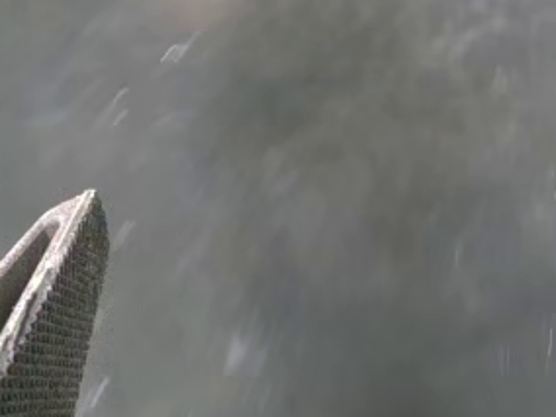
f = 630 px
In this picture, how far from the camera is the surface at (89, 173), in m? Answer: I'd estimate 0.324 metres.
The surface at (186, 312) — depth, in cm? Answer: 31.0 centimetres or so.
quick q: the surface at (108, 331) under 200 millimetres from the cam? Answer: No
